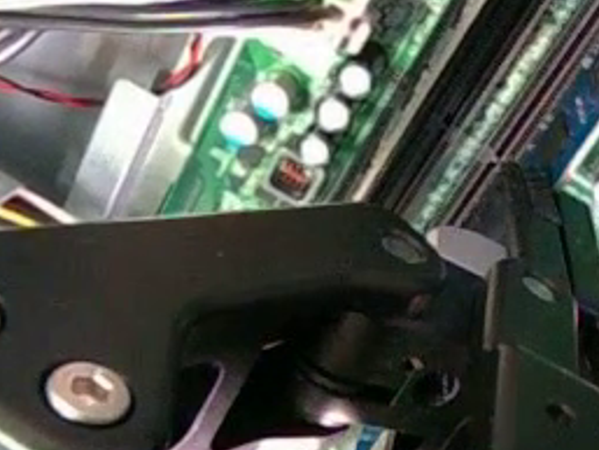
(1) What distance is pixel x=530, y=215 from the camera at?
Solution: The camera is 14.9 centimetres from pixel x=530, y=215.
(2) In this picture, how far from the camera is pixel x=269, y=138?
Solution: Looks like 20.2 centimetres.
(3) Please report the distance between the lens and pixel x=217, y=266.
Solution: 10.2 centimetres from the camera.
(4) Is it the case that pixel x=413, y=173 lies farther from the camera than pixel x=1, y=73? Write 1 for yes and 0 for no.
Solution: 0
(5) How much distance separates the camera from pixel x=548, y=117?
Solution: It's 18.2 centimetres away.
